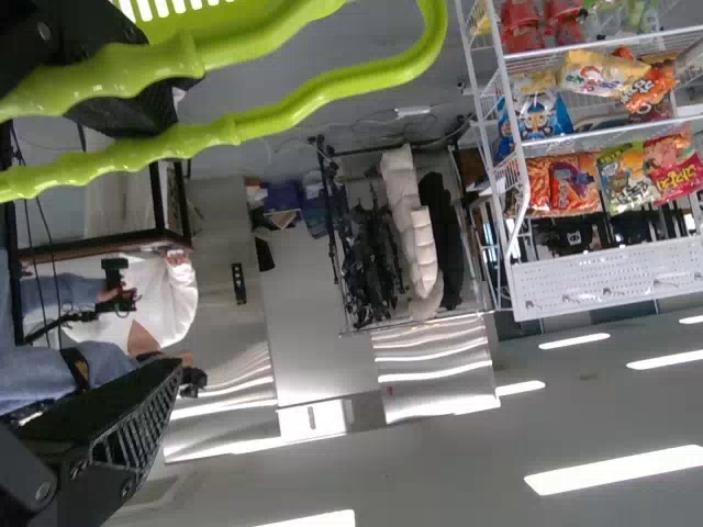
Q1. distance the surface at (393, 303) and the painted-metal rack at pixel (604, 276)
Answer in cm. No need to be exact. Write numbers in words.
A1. two hundred five centimetres

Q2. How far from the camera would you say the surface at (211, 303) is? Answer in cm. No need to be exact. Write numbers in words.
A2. three hundred seventy-eight centimetres

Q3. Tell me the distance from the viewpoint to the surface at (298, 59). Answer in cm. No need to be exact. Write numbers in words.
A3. two hundred thirty-four centimetres

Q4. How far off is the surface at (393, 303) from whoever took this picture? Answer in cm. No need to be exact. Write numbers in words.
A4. three hundred forty-three centimetres

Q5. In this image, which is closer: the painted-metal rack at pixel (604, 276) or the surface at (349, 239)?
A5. the painted-metal rack at pixel (604, 276)

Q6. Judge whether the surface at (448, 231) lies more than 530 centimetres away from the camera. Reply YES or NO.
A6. NO

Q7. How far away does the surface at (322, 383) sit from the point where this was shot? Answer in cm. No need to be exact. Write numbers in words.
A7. four hundred ninety-eight centimetres

